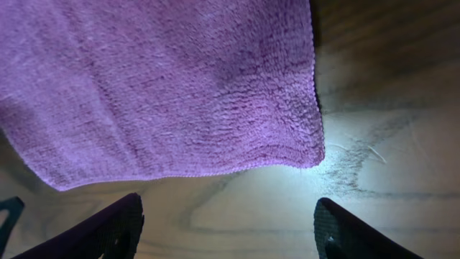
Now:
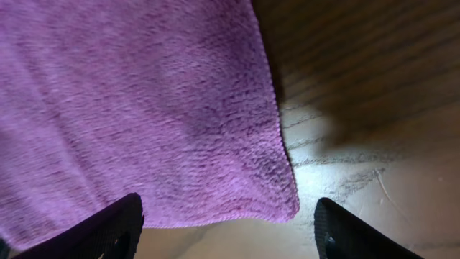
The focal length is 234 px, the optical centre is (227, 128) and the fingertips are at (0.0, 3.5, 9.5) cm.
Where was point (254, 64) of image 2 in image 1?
[295, 2]
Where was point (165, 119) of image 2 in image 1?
[198, 65]
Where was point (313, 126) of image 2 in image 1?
[346, 72]
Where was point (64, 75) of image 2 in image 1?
[100, 22]
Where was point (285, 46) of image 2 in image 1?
out of view
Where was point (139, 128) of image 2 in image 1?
[171, 75]
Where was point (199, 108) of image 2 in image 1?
[234, 52]
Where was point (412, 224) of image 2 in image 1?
[437, 172]
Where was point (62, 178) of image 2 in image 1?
[93, 127]
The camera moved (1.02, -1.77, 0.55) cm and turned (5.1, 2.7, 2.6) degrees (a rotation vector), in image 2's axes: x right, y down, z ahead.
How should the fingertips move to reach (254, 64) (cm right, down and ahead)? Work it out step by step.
In image 1: (295, 2)
Lens distortion: small
Corrected for the turn = (295, 2) rotated by (-5.1, -2.7, -2.6) degrees = (276, 26)
Parallax in y = 26 - 64 = -38 px
Pixels from centre = 26 - 128 = -102 px
Depth = (focal length · move down - pixels from centre · move ahead) / parallax = (234 · (-1.77) - (-102) · 0.55) / (-38) = (-414.18 - (-56.1)) / (-38) = -358.08 / (-38) = 9.4 cm
Right of the camera = (x - centre x) · depth / focal length = (254 - 227) · 9.4 / 234 = 1.1 cm
Down from the camera = (y - centre y) · depth / focal length = (64 - 128) · 9.4 / 234 = -2.6 cm
Offset = (right, down, depth) - fingertips = (1.1, -2.6, 9.4) - (0.0, 3.5, 9.5) = (1.1, -6.1, -0.1) cm
Would the fingertips close on that exact spot? no
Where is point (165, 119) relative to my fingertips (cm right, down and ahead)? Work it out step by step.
In image 1: (198, 65)
Lens distortion: small
Corrected for the turn = (198, 65) rotated by (-5.1, -2.7, -2.6) degrees = (185, 88)
Parallax in y = 88 - 119 = -31 px
Pixels from centre = 88 - 128 = -40 px
Depth = (focal length · move down - pixels from centre · move ahead) / parallax = (234 · (-1.77) - (-40) · 0.55) / (-31) = (-414.18 - (-22)) / (-31) = -392.18 / (-31) = 12.7 cm
Right of the camera = (x - centre x) · depth / focal length = (165 - 227) · 12.7 / 234 = -3.4 cm
Down from the camera = (y - centre y) · depth / focal length = (119 - 128) · 12.7 / 234 = -0.5 cm
Offset = (right, down, depth) - fingertips = (-3.4, -0.5, 12.7) - (0.0, 3.5, 9.5) = (-3.4, -4.0, 3.2) cm
Would the fingertips close on that exact spot? no
